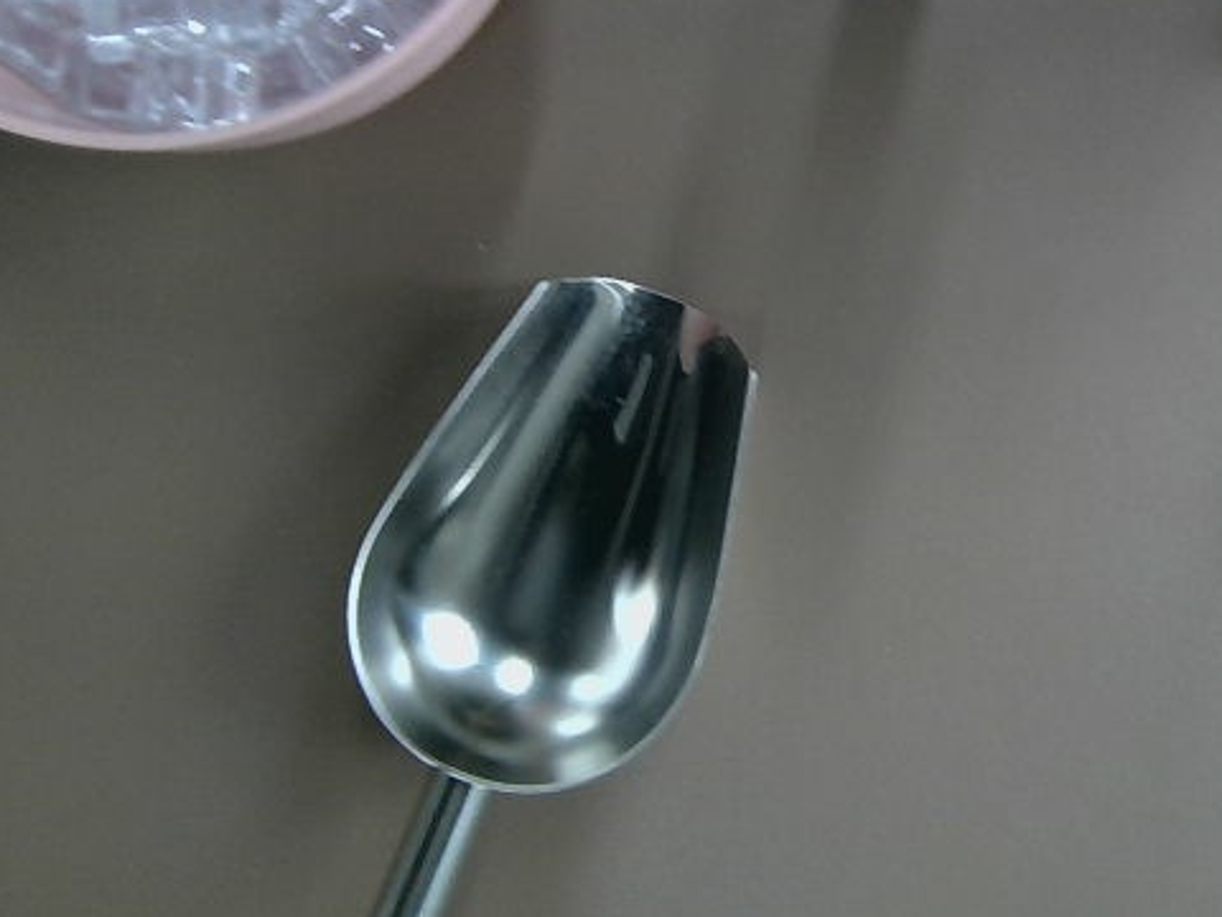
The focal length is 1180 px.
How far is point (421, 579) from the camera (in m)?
0.327
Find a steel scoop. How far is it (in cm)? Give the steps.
Position in the image: (535, 576)
Endpoints: (351, 594), (695, 663)
Apparent size = √((695 - 351)² + (663 - 594)²) = 351 px
True size ≈ 9.7 cm
Depth = focal length × true size / apparent size = 1180 × 9.7 / 351 = 32.6 cm
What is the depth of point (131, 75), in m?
0.306
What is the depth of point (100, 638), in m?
0.359
